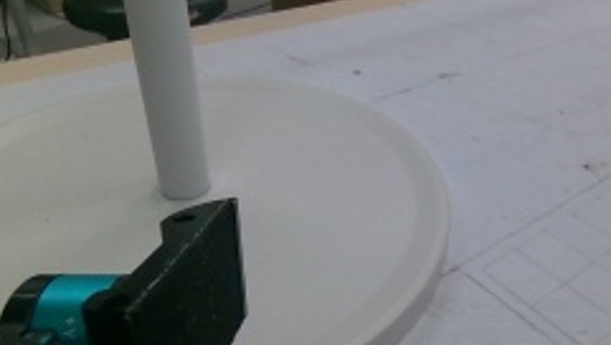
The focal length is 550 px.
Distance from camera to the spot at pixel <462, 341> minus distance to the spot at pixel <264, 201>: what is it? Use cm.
-4.7 centimetres
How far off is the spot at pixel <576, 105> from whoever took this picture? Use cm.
31.3 centimetres
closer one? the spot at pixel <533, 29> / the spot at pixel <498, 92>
The spot at pixel <498, 92>
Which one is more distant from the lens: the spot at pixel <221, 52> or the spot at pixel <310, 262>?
The spot at pixel <221, 52>
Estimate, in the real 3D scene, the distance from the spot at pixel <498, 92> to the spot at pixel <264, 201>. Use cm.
18.2 centimetres
